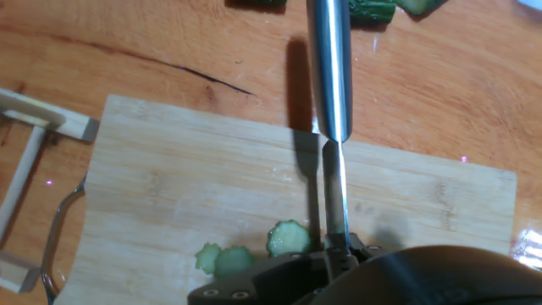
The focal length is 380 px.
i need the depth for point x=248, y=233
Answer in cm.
29.5
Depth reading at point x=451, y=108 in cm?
33.0
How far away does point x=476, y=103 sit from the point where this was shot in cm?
33.1
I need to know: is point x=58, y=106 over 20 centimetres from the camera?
yep
